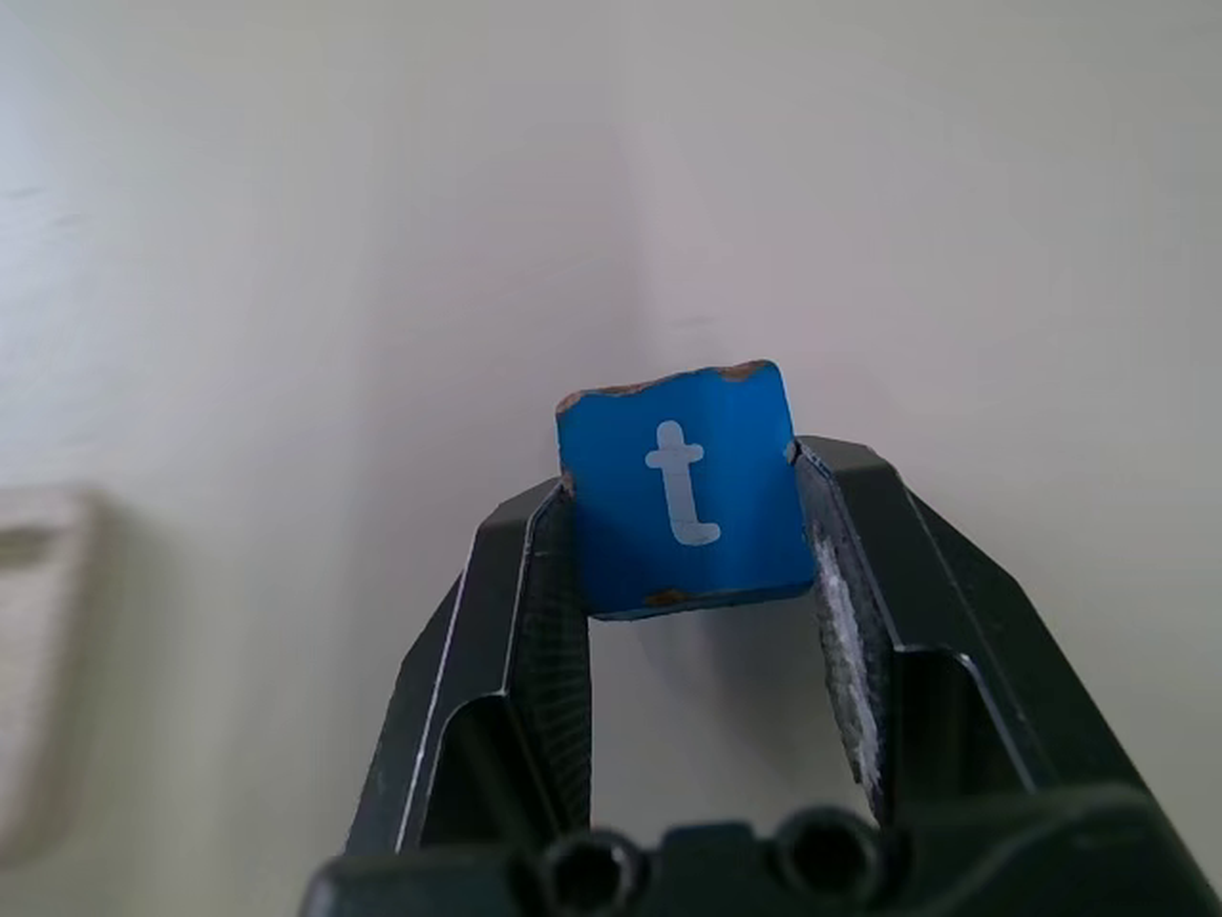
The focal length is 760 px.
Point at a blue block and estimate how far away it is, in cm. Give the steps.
Location: (676, 469)
Edges: (666, 379), (701, 607)
Span in the image = √((701 - 666)² + (607 - 379)²) = 231 px
True span ≈ 3.2 cm
Depth = focal length × true span / span in the image = 760 × 3.2 / 231 = 10.5 cm
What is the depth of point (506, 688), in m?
0.06
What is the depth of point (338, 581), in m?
0.12
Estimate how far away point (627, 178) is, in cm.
14.6
